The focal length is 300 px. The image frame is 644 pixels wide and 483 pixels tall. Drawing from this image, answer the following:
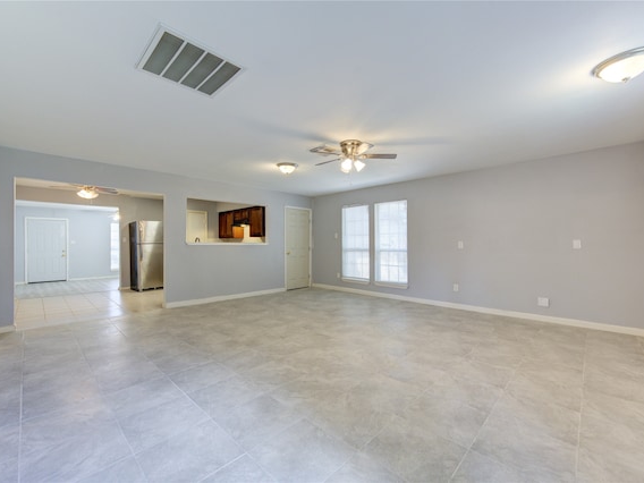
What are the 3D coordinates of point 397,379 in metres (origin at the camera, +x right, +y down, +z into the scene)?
(0.65, 1.20, 2.66)

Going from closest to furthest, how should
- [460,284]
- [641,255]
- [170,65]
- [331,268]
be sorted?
[170,65], [641,255], [460,284], [331,268]

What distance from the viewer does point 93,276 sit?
9729 mm

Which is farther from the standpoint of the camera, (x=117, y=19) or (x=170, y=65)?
(x=170, y=65)

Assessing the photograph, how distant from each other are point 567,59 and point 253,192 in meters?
5.67

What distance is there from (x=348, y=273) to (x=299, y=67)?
5.63m

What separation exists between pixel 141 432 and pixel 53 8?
2.50 m

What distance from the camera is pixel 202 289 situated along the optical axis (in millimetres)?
5930

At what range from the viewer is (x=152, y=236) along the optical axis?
7882mm

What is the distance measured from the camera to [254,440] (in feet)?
6.00

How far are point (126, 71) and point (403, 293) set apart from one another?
5596 mm

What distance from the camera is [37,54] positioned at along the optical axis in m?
2.02

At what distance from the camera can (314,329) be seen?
419cm

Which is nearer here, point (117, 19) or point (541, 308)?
point (117, 19)

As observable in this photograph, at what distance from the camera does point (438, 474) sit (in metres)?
1.58

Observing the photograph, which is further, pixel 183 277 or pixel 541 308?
pixel 183 277

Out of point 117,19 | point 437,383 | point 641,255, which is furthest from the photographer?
point 641,255

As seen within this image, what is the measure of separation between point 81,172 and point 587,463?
6.28 meters

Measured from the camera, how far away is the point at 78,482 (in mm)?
1484

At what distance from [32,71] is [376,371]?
12.1 feet

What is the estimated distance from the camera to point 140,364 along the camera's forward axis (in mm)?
2949

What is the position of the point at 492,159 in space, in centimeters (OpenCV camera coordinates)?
(256, -124, 462)

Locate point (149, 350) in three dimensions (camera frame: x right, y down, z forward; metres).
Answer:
(-1.92, 1.22, 3.33)
